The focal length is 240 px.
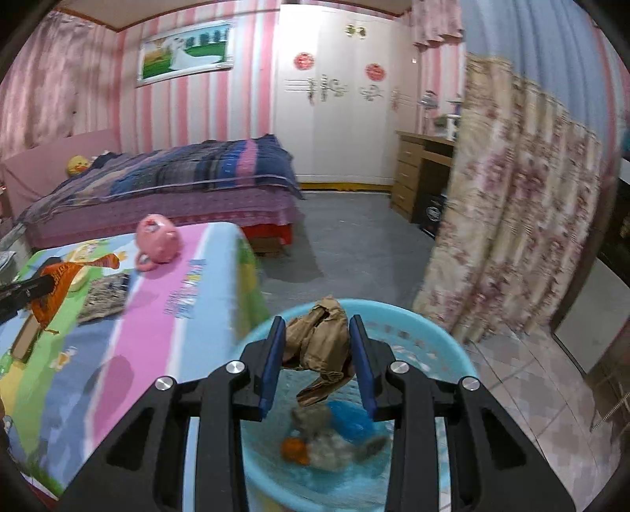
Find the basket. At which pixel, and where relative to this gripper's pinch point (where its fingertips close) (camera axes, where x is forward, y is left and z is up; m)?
(440, 338), offset (0.116, -0.144, -0.057)

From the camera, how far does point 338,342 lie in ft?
0.364

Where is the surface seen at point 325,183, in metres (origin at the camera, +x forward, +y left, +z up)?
(2.518, -0.098, 0.801)

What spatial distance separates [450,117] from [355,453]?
7.264ft

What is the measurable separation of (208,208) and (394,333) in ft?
3.405

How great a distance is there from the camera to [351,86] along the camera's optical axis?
2.015 m

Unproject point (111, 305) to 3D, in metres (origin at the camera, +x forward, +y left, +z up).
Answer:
(0.254, 0.297, -0.067)

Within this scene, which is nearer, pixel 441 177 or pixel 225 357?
pixel 225 357

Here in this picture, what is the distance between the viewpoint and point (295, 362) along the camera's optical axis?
114 millimetres

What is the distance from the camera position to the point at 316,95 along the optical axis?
202.2cm

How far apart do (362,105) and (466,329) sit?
2.334m

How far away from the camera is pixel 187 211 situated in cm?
104.6

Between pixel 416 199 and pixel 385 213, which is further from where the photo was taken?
pixel 385 213

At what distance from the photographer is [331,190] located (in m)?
2.560

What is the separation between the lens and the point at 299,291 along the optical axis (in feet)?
3.677

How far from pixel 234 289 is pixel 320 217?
1577 mm

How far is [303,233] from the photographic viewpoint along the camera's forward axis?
1.634 metres

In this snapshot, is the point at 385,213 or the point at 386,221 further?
the point at 385,213
